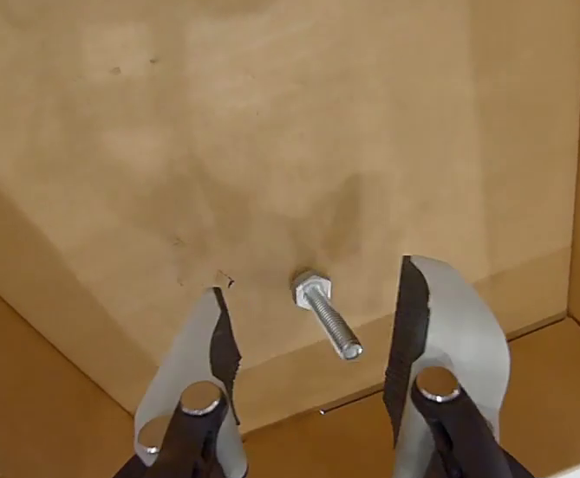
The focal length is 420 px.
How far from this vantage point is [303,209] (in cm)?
14.0

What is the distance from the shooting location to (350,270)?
154mm

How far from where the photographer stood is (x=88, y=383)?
16.4 centimetres

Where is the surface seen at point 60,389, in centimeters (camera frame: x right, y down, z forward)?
(-8.0, 5.2, 14.9)

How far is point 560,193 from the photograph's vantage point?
0.15m

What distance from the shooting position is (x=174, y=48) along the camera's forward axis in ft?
0.38

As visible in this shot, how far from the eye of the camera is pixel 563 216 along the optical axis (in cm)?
15.2

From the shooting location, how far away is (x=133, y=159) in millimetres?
128

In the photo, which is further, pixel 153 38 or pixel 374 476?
pixel 374 476

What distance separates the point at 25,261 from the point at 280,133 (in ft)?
0.29

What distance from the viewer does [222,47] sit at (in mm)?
116

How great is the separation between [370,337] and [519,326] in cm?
7.3

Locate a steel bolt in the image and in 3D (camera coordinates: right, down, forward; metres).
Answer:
(326, 315), at (0.010, 0.026, 0.139)

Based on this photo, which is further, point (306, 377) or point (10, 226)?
point (306, 377)

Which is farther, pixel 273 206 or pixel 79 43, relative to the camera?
pixel 273 206

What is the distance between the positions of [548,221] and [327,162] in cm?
9.2

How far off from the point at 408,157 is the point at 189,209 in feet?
0.23

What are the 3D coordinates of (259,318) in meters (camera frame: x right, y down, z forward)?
(-0.013, 0.031, 0.161)
